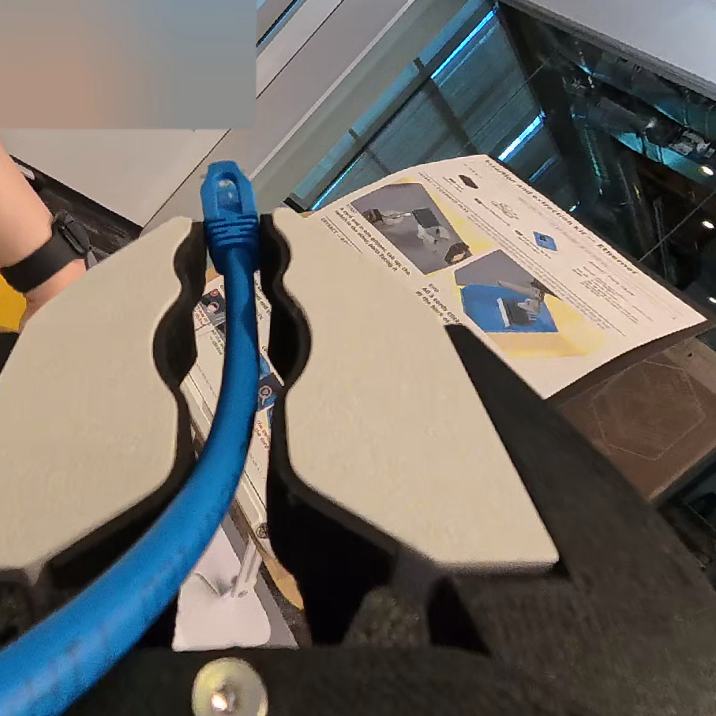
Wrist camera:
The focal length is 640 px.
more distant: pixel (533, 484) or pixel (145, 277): pixel (145, 277)
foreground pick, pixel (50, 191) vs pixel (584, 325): pixel (584, 325)
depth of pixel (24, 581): 6.2 cm
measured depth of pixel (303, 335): 9.5 cm
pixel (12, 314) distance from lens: 61.2 cm
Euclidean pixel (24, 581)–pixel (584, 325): 55.9 cm
